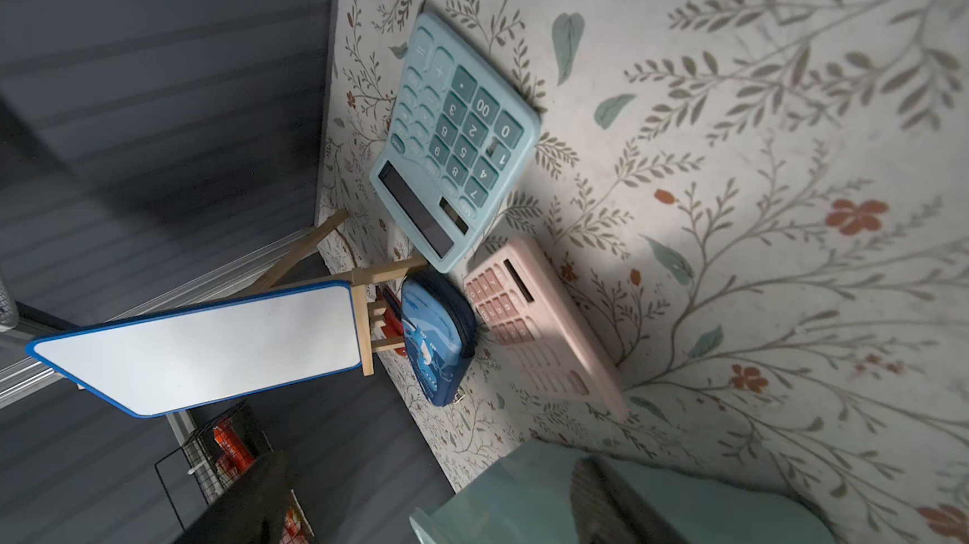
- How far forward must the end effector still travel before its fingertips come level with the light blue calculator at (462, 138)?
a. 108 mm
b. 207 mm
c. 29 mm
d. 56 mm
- b.
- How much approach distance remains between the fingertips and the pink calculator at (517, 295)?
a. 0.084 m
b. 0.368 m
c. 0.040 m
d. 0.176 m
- d.
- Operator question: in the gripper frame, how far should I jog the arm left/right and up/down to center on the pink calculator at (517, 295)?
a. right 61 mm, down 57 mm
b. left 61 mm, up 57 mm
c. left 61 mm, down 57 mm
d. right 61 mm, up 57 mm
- a.
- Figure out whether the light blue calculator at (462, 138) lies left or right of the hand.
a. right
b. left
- a.
